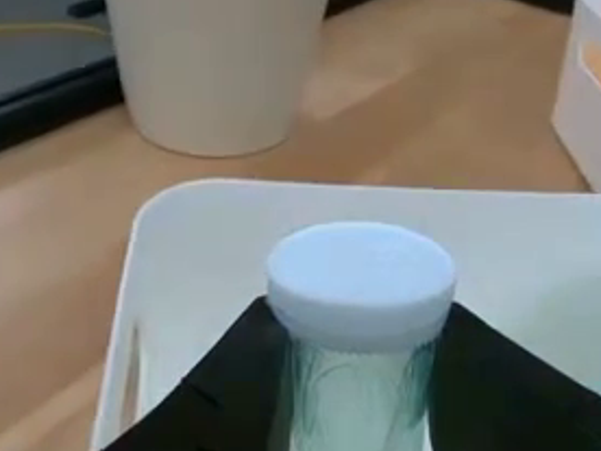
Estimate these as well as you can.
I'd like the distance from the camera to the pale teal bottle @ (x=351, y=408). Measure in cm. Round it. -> about 9 centimeters
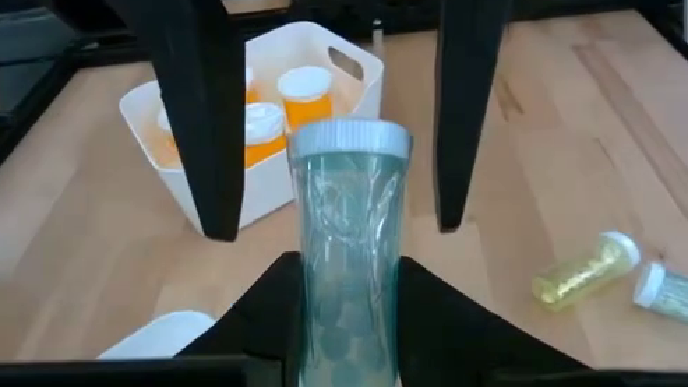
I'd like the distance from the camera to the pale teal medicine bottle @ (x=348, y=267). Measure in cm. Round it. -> about 9 centimeters
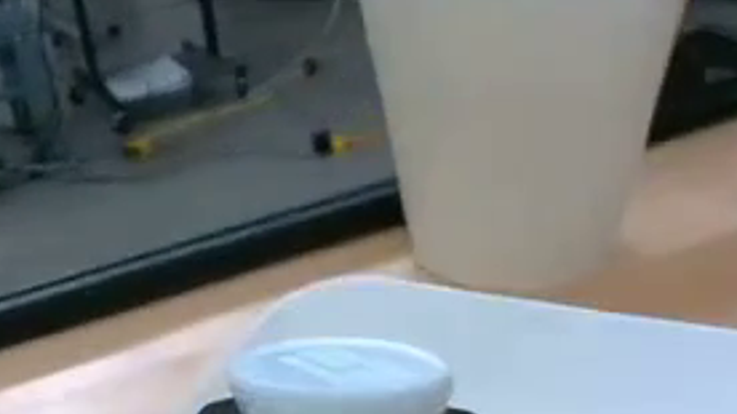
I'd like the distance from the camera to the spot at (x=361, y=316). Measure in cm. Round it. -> about 22 centimeters
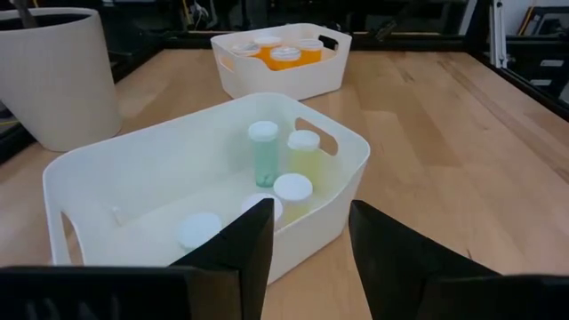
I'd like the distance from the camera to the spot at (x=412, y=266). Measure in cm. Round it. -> about 6 centimeters
